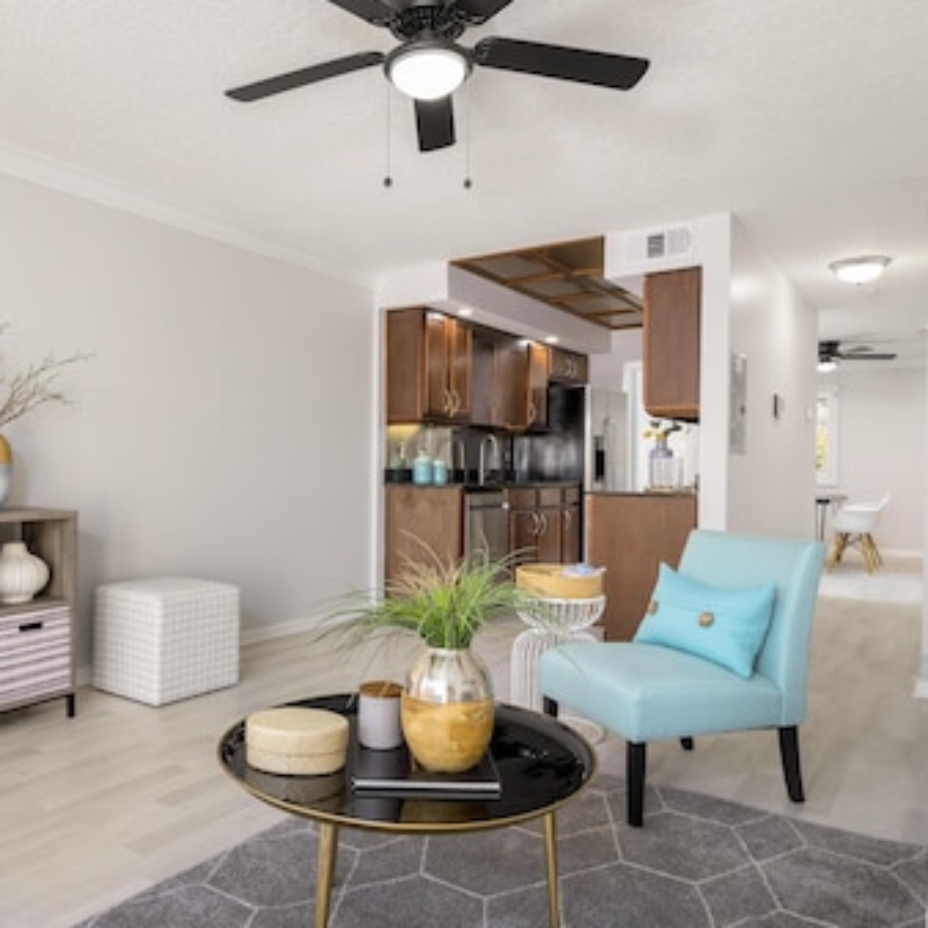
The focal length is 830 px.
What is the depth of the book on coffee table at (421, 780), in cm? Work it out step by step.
Edge pixels: (350, 776), (501, 779)
Physical span ~ 30.5 cm
Span in pixels = sqrt((501 - 350)**2 + (779 - 776)**2) = 151 px
Depth = focal length * physical span / span in pixels = 830 * 30.5 / 151 = 167.6 cm
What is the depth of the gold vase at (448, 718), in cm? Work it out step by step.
Edge pixels: (448, 648), (448, 773)
Physical span ~ 25.9 cm
Span in pixels = 773 - 648 = 125 px
Depth = focal length * physical span / span in pixels = 830 * 25.9 / 125 = 172.0 cm
